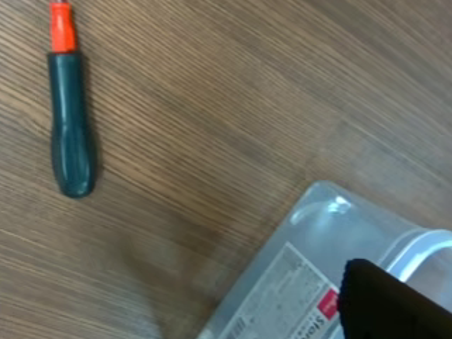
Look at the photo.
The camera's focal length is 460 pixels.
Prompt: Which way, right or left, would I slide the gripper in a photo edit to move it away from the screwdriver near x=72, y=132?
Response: Right

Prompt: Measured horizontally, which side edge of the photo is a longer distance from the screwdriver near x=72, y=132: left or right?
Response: Right

